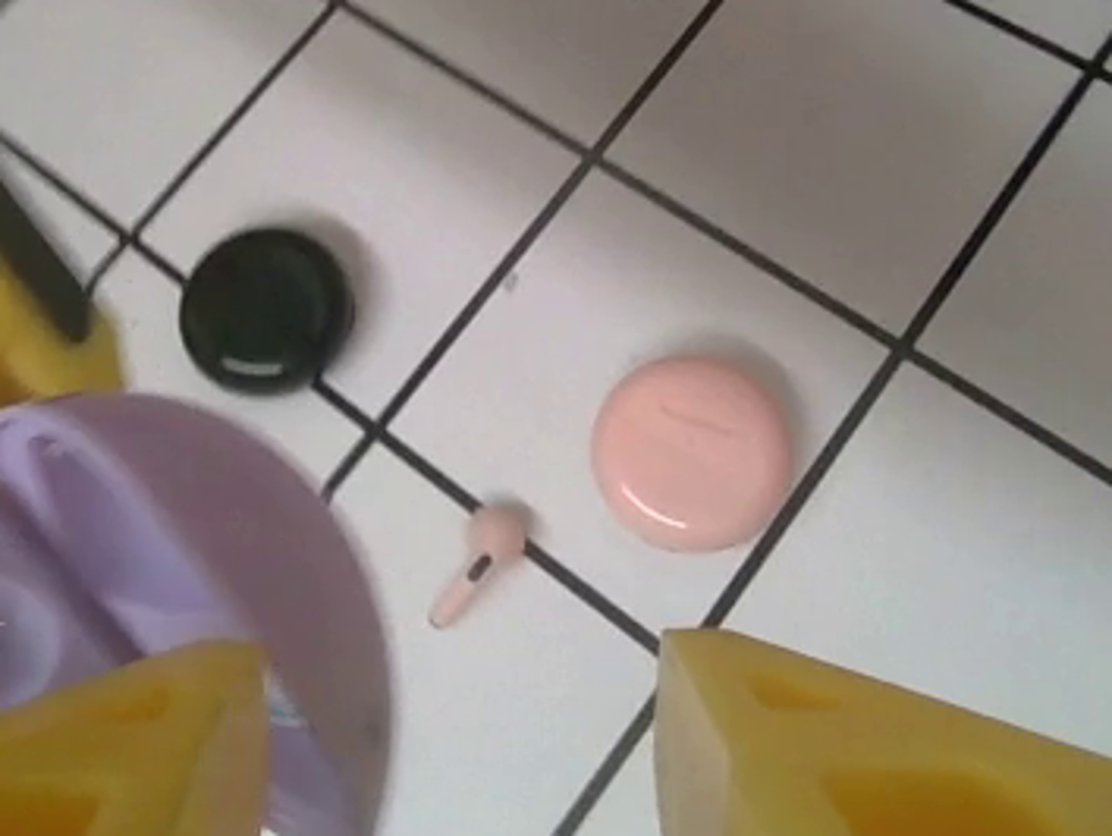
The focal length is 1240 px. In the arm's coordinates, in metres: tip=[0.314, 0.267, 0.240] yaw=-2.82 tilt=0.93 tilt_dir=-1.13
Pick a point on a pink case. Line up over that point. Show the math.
Pink case: at (692, 447)
Spot straight below the gripper: (608, 801)
Error right in the image ≈ 0.027 m
Error up in the image ≈ 0.078 m
Image right, in the arm's axes = (cos(yaw), sin(yaw)) = (cos(-2.82), sin(-2.82)) = (-0.949, -0.316)
Image up, in the arm's axes = (-sin(yaw), cos(yaw)) = (0.316, -0.949)
Move = error right × image right + error up × image up = 0.027 × (-0.949, -0.316) + 0.078 × (0.316, -0.949) = (-0.001, -0.083) m
New position = tip + move = (0.314, 0.267) + (-0.001, -0.083) = (0.313, 0.184) m
Distance to move = √((-0.001)² + (-0.083)²) = 0.083 m
Lined up already (within 0.02 m)? 0.083 ≥ 0.02, so no
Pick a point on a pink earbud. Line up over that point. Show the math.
Pink earbud: at (482, 564)
Spot straight below the gripper: (608, 801)
Error right in the image ≈ -0.027 m
Error up in the image ≈ 0.054 m
Image right, in the arm's axes = (cos(yaw), sin(yaw)) = (cos(-2.82), sin(-2.82)) = (-0.949, -0.316)
Image up, in the arm's axes = (-sin(yaw), cos(yaw)) = (0.316, -0.949)
Move = error right × image right + error up × image up = -0.027 × (-0.949, -0.316) + 0.054 × (0.316, -0.949) = (0.043, -0.043) m
New position = tip + move = (0.314, 0.267) + (0.043, -0.043) = (0.357, 0.224) m
Distance to move = √(0.043² + (-0.043)²) = 0.061 m
Lined up already (within 0.02 m)? 0.061 ≥ 0.02, so no
